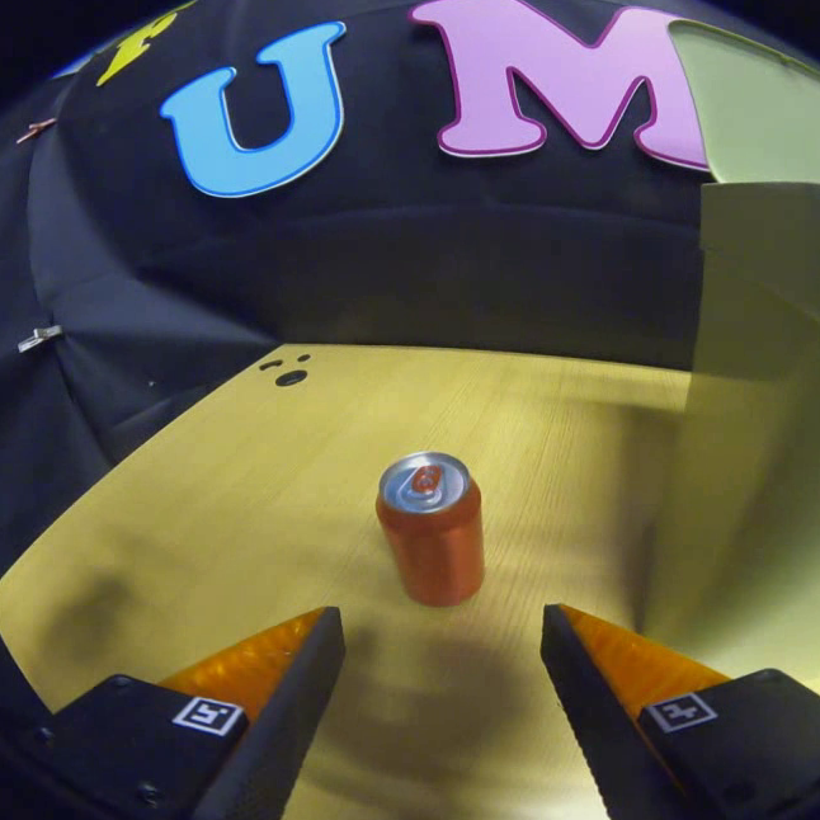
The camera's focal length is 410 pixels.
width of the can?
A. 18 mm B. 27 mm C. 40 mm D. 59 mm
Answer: D
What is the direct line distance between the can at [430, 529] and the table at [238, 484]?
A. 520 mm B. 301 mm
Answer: B
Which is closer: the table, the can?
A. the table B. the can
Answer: B
